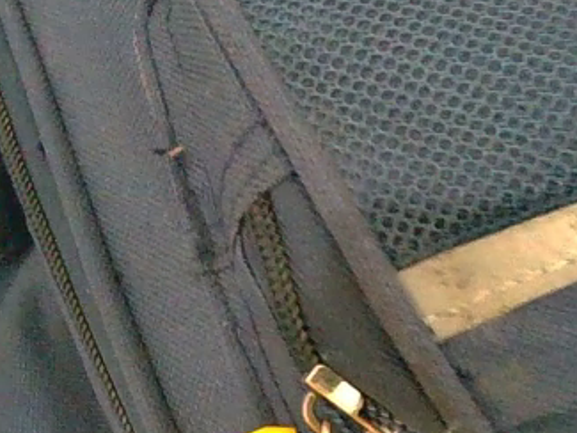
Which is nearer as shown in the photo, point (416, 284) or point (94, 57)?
point (416, 284)

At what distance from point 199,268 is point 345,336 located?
0.028m

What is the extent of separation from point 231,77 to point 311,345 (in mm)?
37

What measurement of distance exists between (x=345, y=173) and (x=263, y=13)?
26mm

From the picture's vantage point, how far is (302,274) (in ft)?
0.278

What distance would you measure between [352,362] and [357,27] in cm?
4.4

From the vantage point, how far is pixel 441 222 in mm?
83

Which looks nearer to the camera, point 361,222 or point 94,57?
point 361,222

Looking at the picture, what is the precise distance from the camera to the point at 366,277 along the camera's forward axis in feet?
0.263

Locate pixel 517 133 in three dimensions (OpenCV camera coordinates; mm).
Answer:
(29, -10, 88)

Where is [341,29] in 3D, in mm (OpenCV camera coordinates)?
(7, -25, 94)

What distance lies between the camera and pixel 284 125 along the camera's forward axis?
0.288 ft

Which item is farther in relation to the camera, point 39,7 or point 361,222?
point 39,7

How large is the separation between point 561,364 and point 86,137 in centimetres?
7.9

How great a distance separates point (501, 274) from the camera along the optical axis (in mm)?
81

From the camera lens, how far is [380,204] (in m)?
0.084

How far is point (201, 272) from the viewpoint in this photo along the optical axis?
0.327ft

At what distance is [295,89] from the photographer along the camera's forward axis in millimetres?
90

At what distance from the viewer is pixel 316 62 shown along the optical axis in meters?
0.092

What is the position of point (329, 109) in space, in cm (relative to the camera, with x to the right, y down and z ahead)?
(0.5, -1.4, 8.9)

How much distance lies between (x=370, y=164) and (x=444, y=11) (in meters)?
0.027
